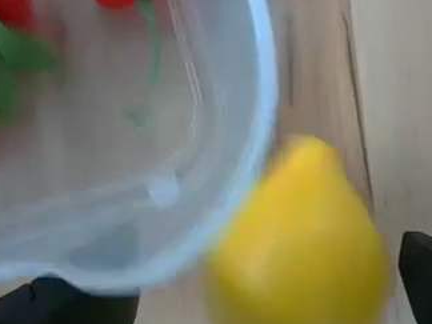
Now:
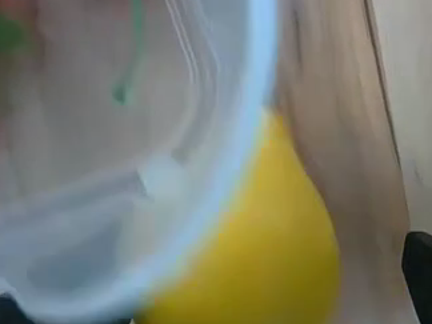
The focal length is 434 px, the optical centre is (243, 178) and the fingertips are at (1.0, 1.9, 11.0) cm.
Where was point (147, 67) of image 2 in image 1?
[158, 97]
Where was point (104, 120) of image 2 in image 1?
[116, 137]
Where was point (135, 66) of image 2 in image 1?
[149, 97]
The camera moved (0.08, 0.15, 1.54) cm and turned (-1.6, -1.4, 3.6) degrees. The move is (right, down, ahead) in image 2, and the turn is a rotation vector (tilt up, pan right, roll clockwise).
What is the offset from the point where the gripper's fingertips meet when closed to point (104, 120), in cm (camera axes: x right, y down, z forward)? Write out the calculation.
In image 1: (116, 137)
Lens distortion: small
With the camera's turn undone = (116, 137) rotated by (1.6, 1.4, -3.6) degrees = (124, 133)
Disparity in x = 124 − 104 = 20 px
Pixels from centre = 124 − 243 = -119 px
Depth = (focal length × move right − pixels from centre × move ahead) / disparity = (434 × 0.08 − (-119) × 1.54) / 20 = (34.72 − (-183.26)) / 20 = 217.98 / 20 = 10.9 cm
Right of the camera = (x − centre x) × depth / focal length = (104 − 243) × 10.9 / 434 = -3.5 cm
Down from the camera = (y − centre y) × depth / focal length = (120 − 178) × 10.9 / 434 = -1.5 cm
Offset = (right, down, depth) − fingertips = (-3.5, -1.5, 10.9) − (1.0, 1.9, 11.0) = (-4.5, -3.4, -0.1) cm
Between the fingers? no
